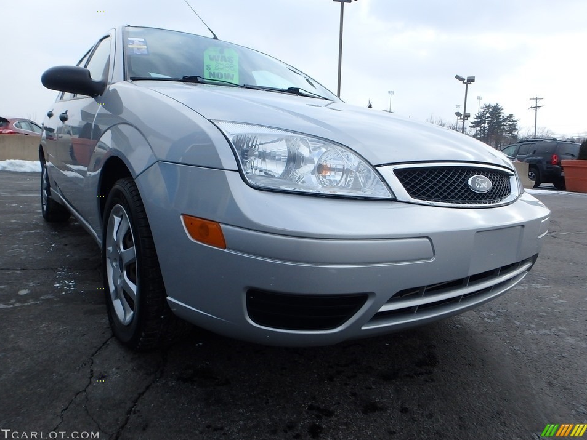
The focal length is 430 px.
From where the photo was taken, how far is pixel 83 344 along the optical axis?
1.81 m

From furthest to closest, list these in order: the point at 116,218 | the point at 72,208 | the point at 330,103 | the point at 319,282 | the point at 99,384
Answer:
1. the point at 72,208
2. the point at 330,103
3. the point at 116,218
4. the point at 99,384
5. the point at 319,282

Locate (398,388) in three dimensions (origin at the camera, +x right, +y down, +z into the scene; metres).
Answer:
(0.39, 0.63, 1.62)

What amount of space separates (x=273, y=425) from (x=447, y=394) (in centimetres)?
66

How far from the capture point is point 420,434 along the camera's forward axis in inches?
53.8

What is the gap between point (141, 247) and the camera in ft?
5.07

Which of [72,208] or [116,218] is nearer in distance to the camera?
[116,218]

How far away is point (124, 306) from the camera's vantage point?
1.81m

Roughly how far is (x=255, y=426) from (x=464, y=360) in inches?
38.7

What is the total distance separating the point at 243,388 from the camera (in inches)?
61.6

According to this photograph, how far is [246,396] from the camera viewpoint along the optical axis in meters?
1.52

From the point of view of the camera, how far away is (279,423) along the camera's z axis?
1391mm

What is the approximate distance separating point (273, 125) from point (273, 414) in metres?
0.97

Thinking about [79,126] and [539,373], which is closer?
[539,373]

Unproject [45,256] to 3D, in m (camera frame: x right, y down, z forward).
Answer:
(-1.77, 0.26, 3.06)

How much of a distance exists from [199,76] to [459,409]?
6.49ft

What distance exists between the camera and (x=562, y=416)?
1497 millimetres

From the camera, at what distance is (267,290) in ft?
4.13

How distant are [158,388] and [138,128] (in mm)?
974

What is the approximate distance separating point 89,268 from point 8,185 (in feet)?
18.5

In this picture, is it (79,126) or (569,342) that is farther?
(79,126)

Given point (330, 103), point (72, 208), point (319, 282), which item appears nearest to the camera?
point (319, 282)

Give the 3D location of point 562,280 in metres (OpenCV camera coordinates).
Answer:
(1.92, 0.43, 3.10)
